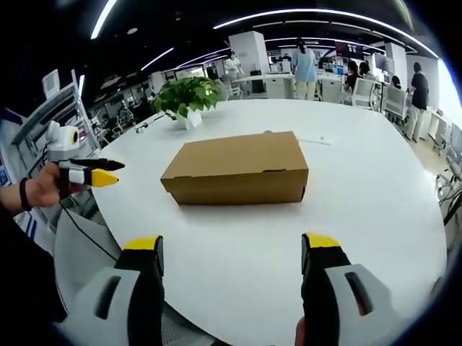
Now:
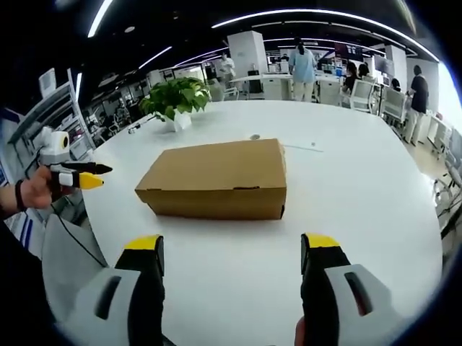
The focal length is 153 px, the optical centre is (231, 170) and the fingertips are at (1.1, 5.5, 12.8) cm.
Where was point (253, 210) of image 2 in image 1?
[275, 193]
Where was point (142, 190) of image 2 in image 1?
[169, 179]
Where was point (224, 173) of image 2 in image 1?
[251, 159]
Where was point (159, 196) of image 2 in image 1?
[185, 184]
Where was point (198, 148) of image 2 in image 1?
[220, 140]
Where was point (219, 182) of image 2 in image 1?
[244, 168]
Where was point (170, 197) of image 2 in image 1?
[195, 184]
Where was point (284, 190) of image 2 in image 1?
[306, 172]
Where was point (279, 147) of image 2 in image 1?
[296, 138]
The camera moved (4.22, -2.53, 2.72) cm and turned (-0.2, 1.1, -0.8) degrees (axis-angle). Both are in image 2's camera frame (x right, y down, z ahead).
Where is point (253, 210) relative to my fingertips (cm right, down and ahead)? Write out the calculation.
Match in image 1: (275, 193)
Lens distortion: too large to triangulate
Estimated depth ~ 25.8 cm
Right of the camera ~ 3.8 cm
Down from the camera ~ 6.9 cm
From the fingertips = (right, down, depth) - fingertips = (3.8, 6.9, 25.8) - (1.1, 5.5, 12.8) = (2.7, 1.4, 13.0) cm
Between the fingers? no
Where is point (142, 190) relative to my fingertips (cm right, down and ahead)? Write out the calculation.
Match in image 1: (169, 179)
Lens distortion: too large to triangulate
Estimated depth ~ 27.1 cm
Right of the camera ~ -18.2 cm
Down from the camera ~ 4.1 cm
From the fingertips = (right, down, depth) - fingertips = (-18.2, 4.1, 27.1) - (1.1, 5.5, 12.8) = (-19.3, -1.4, 14.3) cm
Between the fingers? no
